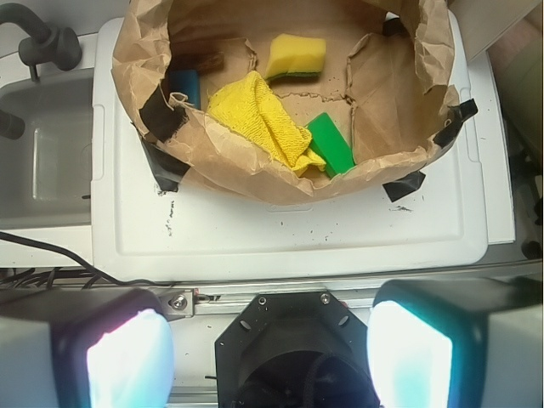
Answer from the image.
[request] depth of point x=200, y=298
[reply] 279 millimetres.
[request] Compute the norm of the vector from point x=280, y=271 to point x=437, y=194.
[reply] 183 millimetres.
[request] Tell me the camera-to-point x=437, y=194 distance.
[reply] 286 millimetres.
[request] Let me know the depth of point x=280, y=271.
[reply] 279 millimetres.
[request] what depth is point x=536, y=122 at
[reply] 411 millimetres.
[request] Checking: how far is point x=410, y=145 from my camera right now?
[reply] 272 millimetres.
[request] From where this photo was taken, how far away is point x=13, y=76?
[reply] 313 millimetres.
